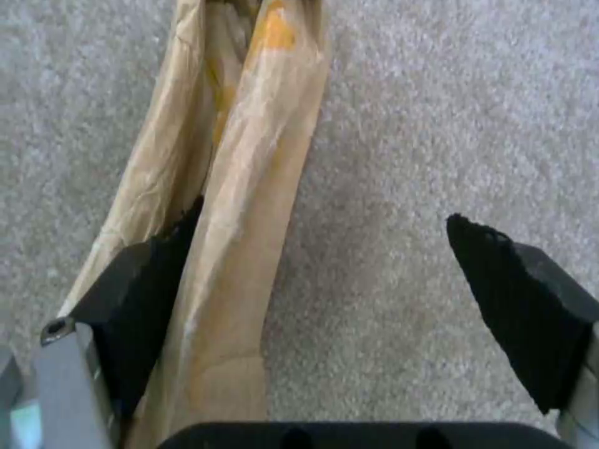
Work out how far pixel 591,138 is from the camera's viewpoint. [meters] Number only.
0.194

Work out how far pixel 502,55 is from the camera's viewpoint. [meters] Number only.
0.189

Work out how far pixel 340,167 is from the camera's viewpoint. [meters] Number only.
0.159

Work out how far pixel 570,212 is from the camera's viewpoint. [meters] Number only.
0.184

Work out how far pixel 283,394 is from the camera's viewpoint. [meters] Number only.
0.139

